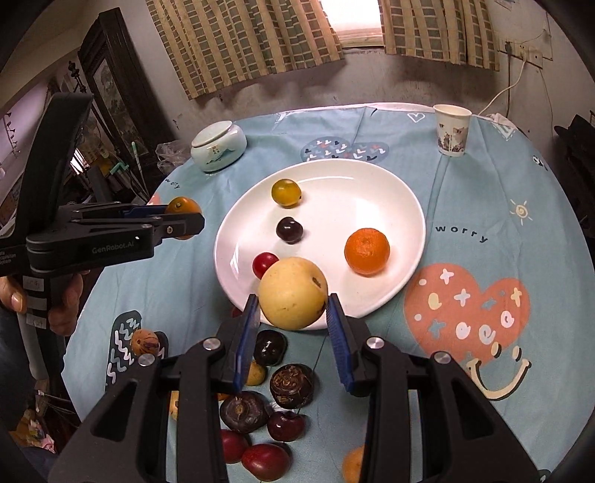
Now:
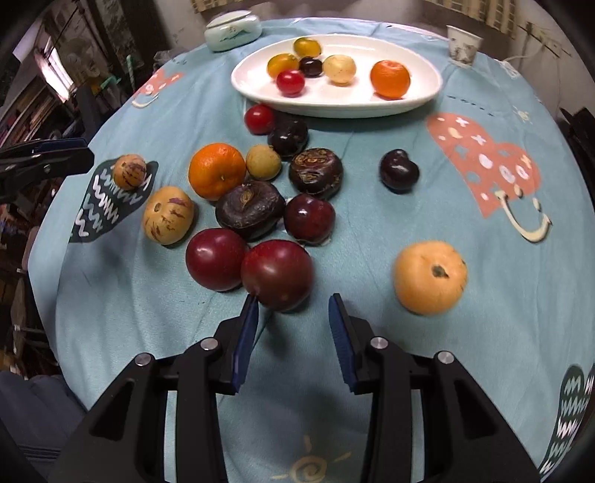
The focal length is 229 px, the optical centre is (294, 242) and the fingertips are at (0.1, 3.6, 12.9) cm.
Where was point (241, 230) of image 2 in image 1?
[239, 433]
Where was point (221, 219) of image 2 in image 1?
[224, 418]
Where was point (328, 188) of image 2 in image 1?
[299, 405]
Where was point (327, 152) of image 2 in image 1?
[298, 372]
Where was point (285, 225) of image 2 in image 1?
[268, 430]
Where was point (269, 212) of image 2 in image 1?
[256, 425]
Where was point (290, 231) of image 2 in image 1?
[271, 435]
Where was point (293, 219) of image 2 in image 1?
[273, 428]
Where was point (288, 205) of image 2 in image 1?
[270, 418]
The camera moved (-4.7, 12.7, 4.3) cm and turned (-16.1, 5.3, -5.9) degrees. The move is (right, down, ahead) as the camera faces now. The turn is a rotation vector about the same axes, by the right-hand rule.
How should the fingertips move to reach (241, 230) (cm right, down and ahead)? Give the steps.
In image 1: (239, 433)
Lens distortion: too large to triangulate
Depth by eye ≈ 14.3 cm
Right of the camera = (x - centre x) · depth / focal length = (241 - 294) · 14.3 / 229 = -3.3 cm
Down from the camera = (y - centre y) · depth / focal length = (230 - 242) · 14.3 / 229 = -0.7 cm
Offset = (right, down, depth) - fingertips = (-3.3, -0.7, 14.3) - (0.1, 3.6, 12.9) = (-3.4, -4.3, 1.4) cm
Would closing now pinch that exact spot? no
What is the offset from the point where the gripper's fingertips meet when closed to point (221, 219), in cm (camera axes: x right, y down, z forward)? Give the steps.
In image 1: (224, 418)
Lens distortion: too large to triangulate
Depth by eye ≈ 14.8 cm
Right of the camera ≈ -4.9 cm
Down from the camera ≈ -1.6 cm
Offset = (right, down, depth) - fingertips = (-4.9, -1.6, 14.8) - (0.1, 3.6, 12.9) = (-5.0, -5.2, 1.9) cm
Would closing now pinch that exact spot? no
